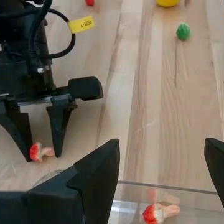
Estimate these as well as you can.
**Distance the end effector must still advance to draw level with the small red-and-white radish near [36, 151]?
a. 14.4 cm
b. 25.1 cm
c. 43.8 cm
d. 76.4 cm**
a

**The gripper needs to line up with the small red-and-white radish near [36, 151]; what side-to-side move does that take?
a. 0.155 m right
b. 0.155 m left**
b

